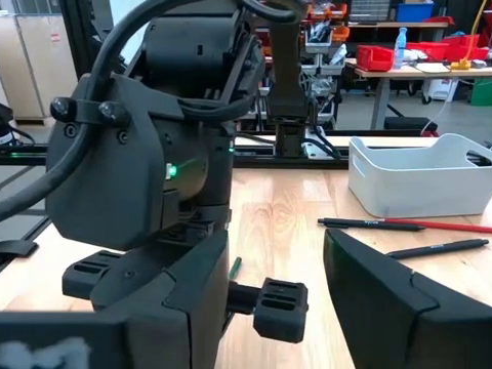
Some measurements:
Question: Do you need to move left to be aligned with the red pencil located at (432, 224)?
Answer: No

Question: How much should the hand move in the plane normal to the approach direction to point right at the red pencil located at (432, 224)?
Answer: Right: 24.9cm / down: 15.4cm

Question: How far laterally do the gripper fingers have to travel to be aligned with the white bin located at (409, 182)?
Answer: Right: 21.2cm

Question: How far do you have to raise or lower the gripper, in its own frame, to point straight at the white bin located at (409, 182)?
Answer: Down: 9.6cm

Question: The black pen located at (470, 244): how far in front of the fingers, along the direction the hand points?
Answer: 26.7cm

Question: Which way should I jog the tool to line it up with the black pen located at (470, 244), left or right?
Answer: Right

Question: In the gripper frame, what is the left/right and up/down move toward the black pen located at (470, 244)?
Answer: Right: 27.6cm / down: 15.8cm

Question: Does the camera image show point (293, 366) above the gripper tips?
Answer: No

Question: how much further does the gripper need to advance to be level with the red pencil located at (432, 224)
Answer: 31.2cm

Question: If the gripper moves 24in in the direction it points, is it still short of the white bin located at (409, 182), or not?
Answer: No

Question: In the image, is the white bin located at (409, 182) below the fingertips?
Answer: No

